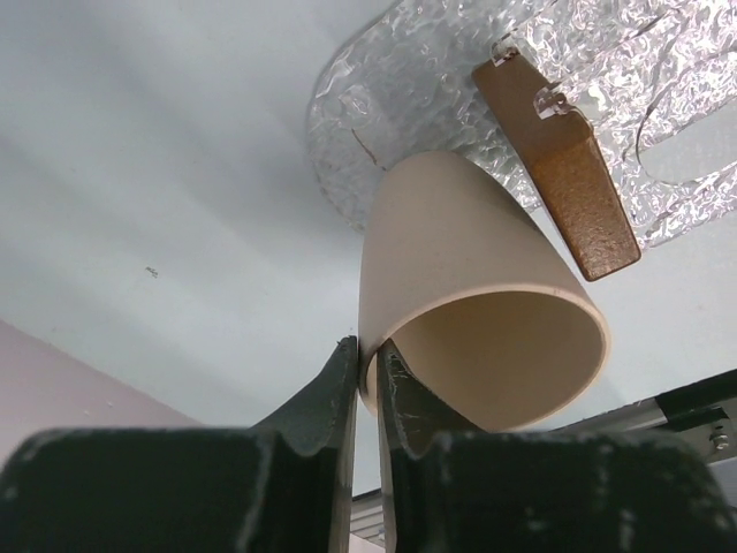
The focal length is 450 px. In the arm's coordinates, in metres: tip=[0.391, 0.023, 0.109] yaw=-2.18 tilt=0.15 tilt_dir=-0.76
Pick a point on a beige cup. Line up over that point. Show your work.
Beige cup: at (492, 323)
Spot straight below the gripper: (363, 190)
Offset right in the image ~ 0.052 m
Offset up in the image ~ -0.024 m
Image right, in the arm's axes = (cos(yaw), sin(yaw)) = (cos(-2.18), sin(-2.18)) = (-0.572, -0.820)
Image up, in the arm's axes = (-sin(yaw), cos(yaw)) = (0.820, -0.572)
Move = offset right * image right + offset up * image up = 0.052 * (-0.572, -0.820) + (-0.024) * (0.820, -0.572) = (-0.049, -0.029) m
New position = tip + move = (0.391, 0.023) + (-0.049, -0.029) = (0.342, -0.006) m
Distance to move = sqrt((-0.049)**2 + (-0.029)**2) = 0.057 m
Lined up to begin with (within 0.02 m)? 0.057 >= 0.02, so no
